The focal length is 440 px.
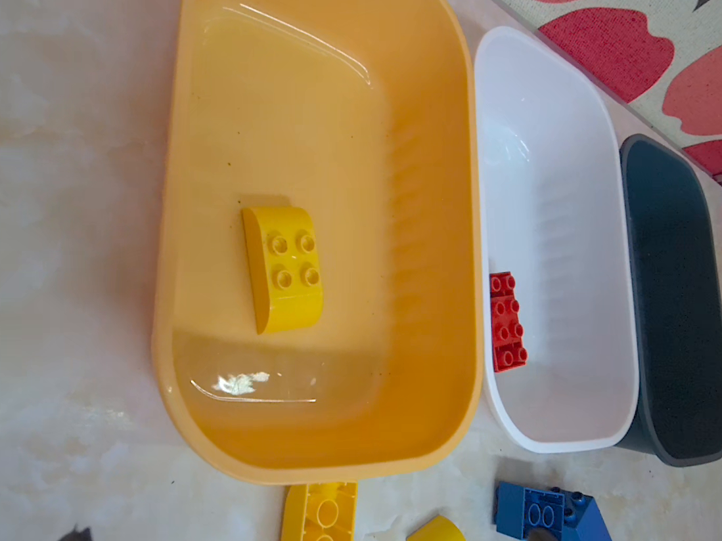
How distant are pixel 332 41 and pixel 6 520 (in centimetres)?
28.6

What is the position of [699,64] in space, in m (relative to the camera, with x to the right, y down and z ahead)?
(0.371, -0.212, 0.557)

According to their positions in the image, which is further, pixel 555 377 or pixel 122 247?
pixel 555 377

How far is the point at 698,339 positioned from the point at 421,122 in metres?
0.347

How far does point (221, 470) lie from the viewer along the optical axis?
143 millimetres

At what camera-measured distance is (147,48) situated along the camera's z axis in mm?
220

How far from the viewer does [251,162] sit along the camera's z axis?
0.795 ft

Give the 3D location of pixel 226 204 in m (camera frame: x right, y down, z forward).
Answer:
(-0.072, -0.032, 0.229)

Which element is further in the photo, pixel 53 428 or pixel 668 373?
pixel 668 373

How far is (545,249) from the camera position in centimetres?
38.8

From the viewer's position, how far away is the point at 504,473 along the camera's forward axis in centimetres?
33.1

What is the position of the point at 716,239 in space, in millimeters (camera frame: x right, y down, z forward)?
(466, -36, 654)

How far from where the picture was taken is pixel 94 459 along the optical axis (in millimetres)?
174

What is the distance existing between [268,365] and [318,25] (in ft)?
0.625

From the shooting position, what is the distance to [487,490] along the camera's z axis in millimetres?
317

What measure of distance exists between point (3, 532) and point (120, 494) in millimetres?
43

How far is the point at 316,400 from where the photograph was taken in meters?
0.241

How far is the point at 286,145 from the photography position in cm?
25.8

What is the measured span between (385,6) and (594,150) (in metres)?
0.203

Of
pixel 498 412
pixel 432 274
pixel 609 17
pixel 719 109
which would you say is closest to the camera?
pixel 498 412

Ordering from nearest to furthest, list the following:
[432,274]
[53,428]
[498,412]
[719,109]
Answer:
1. [53,428]
2. [498,412]
3. [432,274]
4. [719,109]

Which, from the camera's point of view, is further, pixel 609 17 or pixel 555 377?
pixel 609 17

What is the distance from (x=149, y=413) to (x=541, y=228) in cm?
33.1
